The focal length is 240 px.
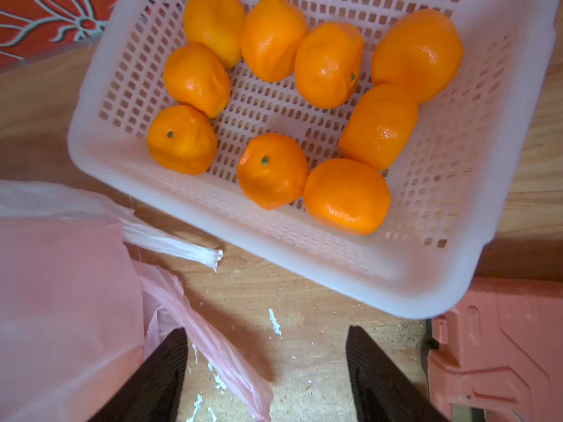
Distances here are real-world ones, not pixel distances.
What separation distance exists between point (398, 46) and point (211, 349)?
331mm

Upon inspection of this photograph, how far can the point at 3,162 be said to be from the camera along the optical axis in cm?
35.8

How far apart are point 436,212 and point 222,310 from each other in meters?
0.238

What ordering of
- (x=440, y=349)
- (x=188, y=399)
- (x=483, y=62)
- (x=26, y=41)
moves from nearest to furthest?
(x=483, y=62) < (x=440, y=349) < (x=188, y=399) < (x=26, y=41)

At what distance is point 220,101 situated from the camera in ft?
0.874

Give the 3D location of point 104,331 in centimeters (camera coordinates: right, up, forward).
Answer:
(-16.6, -10.5, 21.4)

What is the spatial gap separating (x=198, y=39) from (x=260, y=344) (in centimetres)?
32.5

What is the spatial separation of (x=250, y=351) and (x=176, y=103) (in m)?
0.297

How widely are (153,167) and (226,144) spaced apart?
9.1 centimetres

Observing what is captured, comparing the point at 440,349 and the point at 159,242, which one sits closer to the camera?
the point at 440,349

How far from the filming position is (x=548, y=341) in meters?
0.191

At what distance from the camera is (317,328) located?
0.266 metres

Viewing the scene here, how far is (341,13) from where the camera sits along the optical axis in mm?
264

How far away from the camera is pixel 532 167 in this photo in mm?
255

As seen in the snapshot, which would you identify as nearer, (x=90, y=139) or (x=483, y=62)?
(x=483, y=62)

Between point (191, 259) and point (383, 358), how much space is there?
0.257 metres

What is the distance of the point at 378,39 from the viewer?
25.9 centimetres

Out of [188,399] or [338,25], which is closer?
[338,25]

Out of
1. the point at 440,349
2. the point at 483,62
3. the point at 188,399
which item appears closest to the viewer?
the point at 483,62

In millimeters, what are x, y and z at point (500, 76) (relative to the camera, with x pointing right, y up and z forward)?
(151, 87, 170)

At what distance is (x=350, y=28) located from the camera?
227 mm

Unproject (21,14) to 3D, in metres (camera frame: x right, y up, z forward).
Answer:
(-0.403, 0.283, 0.335)

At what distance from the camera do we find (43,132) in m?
0.354
